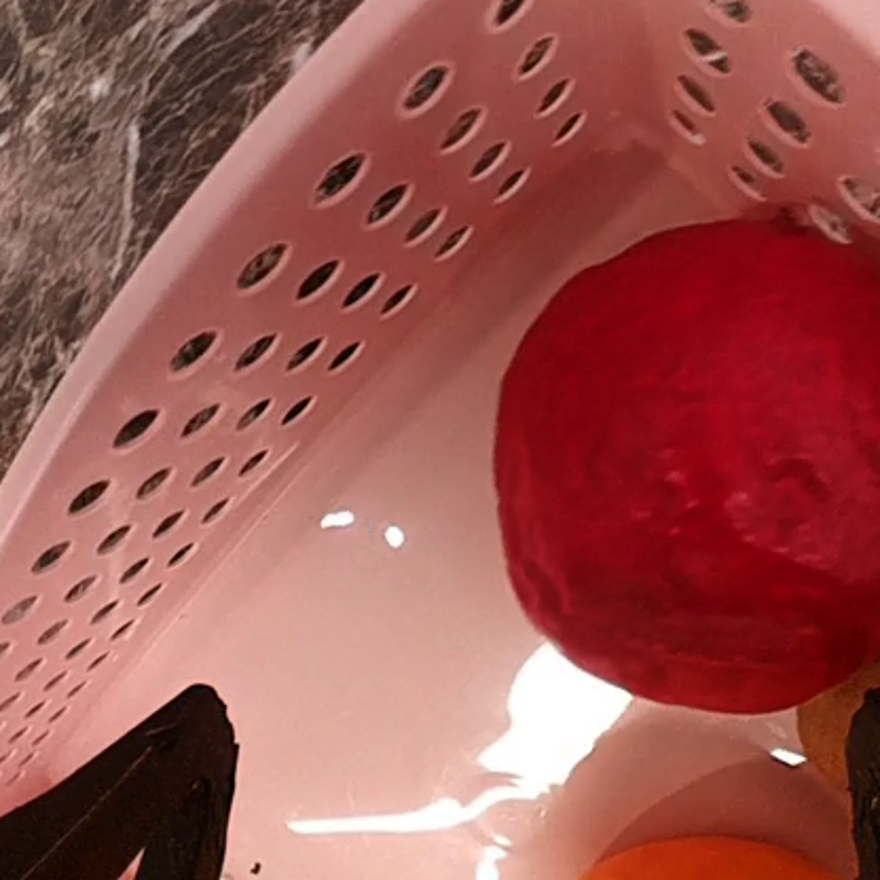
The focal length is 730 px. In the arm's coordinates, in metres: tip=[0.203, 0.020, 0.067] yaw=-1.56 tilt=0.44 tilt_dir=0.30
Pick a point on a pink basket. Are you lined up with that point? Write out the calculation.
Pink basket: at (622, 53)
Where the gripper would land: (576, 607)
Gap right in the picture ≈ 0.011 m
Gap up in the picture ≈ 0.104 m
Picture right, in the arm's axes = (cos(yaw), sin(yaw)) = (cos(-1.56), sin(-1.56)) = (0.011, -1.000)
Picture up, in the arm's axes = (-sin(yaw), cos(yaw)) = (1.000, 0.011)
Move = gap right · picture right + gap up · picture up = 0.011 · (0.011, -1.000) + 0.104 · (1.000, 0.011) = (0.104, -0.010) m
Goal = tip + move = (0.203, 0.020) + (0.104, -0.010) = (0.307, 0.010) m
Length of the move = √(0.104² + (-0.010)²) = 0.104 m
Lined up (within 0.02 m)? 0.104 ≥ 0.02, so no
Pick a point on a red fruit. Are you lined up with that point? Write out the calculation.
Red fruit: at (735, 455)
Where the gripper would land: (576, 607)
Gap right in the picture ≈ 0.023 m
Gap up in the picture ≈ 0.044 m
Picture right, in the arm's axes = (cos(yaw), sin(yaw)) = (cos(-1.56), sin(-1.56)) = (0.011, -1.000)
Picture up, in the arm's axes = (-sin(yaw), cos(yaw)) = (1.000, 0.011)
Move = gap right · picture right + gap up · picture up = 0.023 · (0.011, -1.000) + 0.044 · (1.000, 0.011) = (0.044, -0.023) m
Goal = tip + move = (0.203, 0.020) + (0.044, -0.023) = (0.247, -0.003) m
Length of the move = √(0.044² + (-0.023)²) = 0.050 m
Lined up (within 0.02 m)? 0.050 ≥ 0.02, so no
